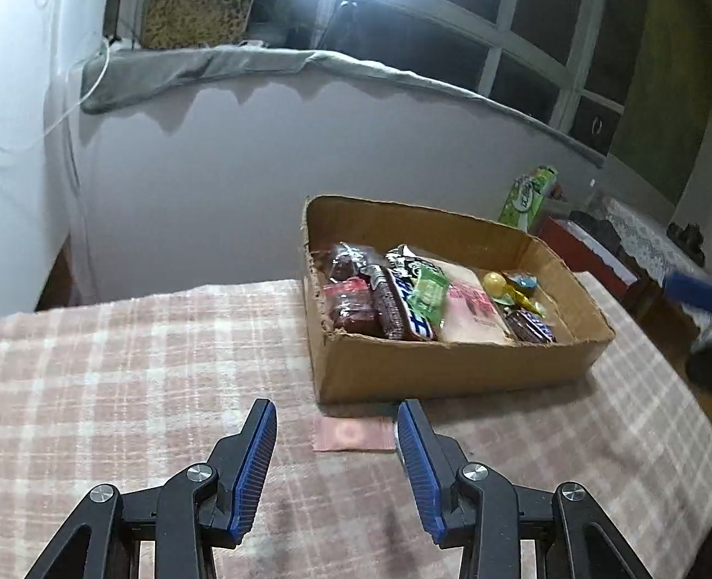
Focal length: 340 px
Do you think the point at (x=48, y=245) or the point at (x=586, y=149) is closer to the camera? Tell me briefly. The point at (x=48, y=245) sits closer.
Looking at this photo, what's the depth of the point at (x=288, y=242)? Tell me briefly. Looks like 741 mm.
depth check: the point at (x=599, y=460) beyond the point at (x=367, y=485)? Yes
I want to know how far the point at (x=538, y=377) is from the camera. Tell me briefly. The camera is 231 mm from the point at (x=538, y=377).
